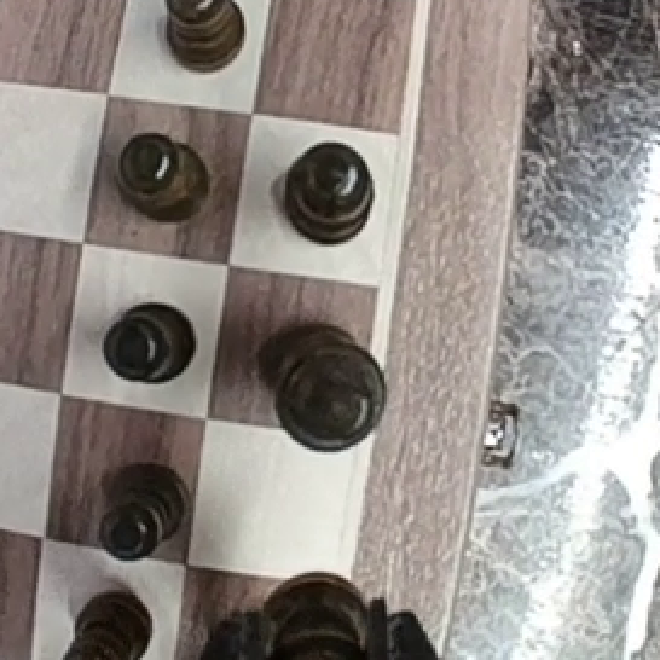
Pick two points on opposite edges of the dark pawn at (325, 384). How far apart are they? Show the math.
True size ~ 1.5 cm
Opposite edges: (276, 404), (377, 365)
Size in the image = sqrt((377 - 276)**2 + (404 - 365)**2) = 108 px
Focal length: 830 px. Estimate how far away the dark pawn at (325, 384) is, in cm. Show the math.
Distance = focal length * true size / size in the image = 830 * 1.5 / 108 = 11.5 cm
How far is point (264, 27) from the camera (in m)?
0.168
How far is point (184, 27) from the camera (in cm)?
14.9
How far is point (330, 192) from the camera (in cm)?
12.3
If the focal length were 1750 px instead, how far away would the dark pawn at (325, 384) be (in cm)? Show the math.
Distance = focal length * true size / size in the image = 1750 * 1.5 / 108 = 24.3 cm
